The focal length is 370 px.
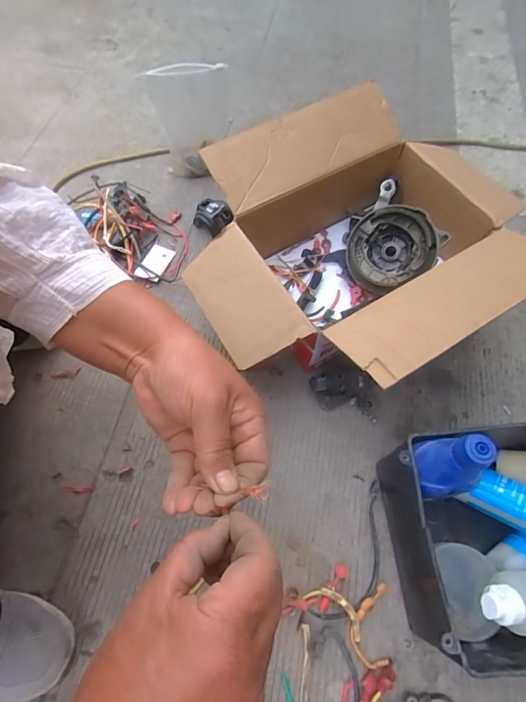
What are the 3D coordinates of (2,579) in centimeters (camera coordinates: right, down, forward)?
(-30.0, 26.2, 42.8)

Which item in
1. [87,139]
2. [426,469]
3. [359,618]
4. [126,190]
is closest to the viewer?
[426,469]

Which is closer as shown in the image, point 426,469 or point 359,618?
point 426,469

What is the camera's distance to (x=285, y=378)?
0.55m

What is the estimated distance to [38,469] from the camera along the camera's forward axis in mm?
486

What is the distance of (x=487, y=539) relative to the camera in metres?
0.44

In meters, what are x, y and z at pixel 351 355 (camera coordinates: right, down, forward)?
(0.095, 0.005, 0.400)

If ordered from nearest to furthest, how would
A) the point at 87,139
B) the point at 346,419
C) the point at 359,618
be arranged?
1. the point at 359,618
2. the point at 346,419
3. the point at 87,139

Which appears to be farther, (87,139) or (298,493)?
(87,139)

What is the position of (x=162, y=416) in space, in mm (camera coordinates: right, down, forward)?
(-71, 46, 263)

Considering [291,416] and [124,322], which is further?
[291,416]

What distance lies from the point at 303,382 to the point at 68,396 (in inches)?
13.22

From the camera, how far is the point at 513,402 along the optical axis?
1.772 feet

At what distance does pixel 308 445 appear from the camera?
50.3 cm

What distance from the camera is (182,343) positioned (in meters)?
0.25

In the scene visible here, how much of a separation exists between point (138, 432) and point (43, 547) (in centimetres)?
16.6

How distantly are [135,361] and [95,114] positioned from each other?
2.783 ft

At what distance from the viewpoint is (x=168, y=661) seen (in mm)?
156

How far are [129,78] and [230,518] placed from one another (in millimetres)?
1036

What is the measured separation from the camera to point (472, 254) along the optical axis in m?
0.48

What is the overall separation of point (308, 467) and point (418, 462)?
0.528ft

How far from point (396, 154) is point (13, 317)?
1.943 feet

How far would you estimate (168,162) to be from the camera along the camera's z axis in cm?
74.0
